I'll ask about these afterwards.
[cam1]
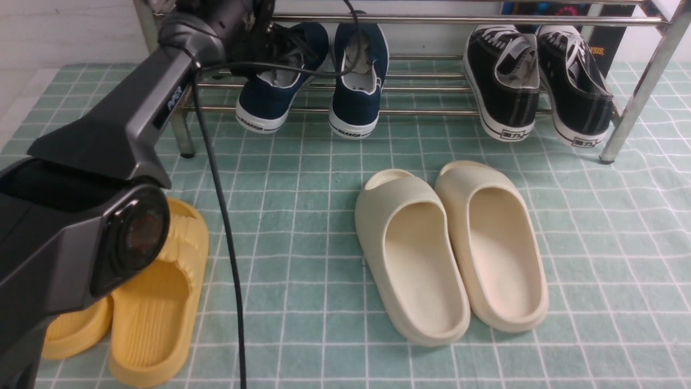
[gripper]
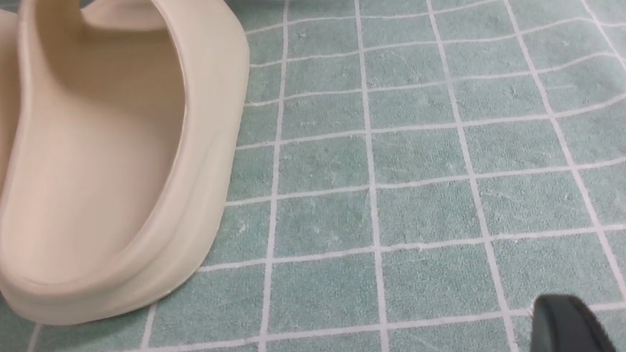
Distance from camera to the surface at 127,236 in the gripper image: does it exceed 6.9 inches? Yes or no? yes
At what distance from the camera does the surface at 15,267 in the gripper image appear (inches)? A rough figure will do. 11 inches
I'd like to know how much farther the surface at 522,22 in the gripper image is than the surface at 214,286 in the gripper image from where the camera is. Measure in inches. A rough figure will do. 4 inches
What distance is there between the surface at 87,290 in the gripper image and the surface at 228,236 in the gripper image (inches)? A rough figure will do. 3 inches
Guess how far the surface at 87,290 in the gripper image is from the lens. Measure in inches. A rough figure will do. 10 inches
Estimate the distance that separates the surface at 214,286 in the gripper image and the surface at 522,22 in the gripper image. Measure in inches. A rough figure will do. 10 inches
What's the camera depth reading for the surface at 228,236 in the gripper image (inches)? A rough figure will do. 12 inches
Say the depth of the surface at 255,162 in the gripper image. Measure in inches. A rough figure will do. 14 inches
